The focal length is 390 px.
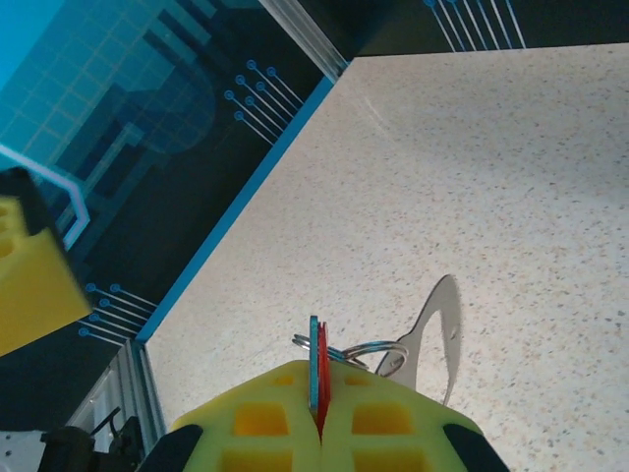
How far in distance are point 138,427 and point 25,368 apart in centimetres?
30.6

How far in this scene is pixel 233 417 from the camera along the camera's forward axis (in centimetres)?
6.8

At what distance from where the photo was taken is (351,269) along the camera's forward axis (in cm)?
47.9

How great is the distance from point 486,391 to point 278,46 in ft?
2.34

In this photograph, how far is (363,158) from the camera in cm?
57.5

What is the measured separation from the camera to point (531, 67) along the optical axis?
44.5 cm

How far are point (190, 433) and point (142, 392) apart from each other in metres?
0.72

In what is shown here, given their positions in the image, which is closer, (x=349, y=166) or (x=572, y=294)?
(x=572, y=294)

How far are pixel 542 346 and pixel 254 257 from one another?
17.66 inches

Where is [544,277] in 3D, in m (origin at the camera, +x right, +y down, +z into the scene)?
(0.193, 0.032, 0.322)

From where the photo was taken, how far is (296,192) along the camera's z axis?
0.66 meters

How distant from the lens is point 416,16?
21.37 inches

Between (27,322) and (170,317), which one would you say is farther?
(170,317)

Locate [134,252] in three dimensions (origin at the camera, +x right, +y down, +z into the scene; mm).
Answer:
(-363, 25, 766)

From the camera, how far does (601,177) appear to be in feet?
1.09

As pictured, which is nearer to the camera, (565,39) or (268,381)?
(268,381)

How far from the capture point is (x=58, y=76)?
61.4cm

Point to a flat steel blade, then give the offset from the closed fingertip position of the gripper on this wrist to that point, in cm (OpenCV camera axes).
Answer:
[428, 312], offset (11.0, 3.6, 28.5)
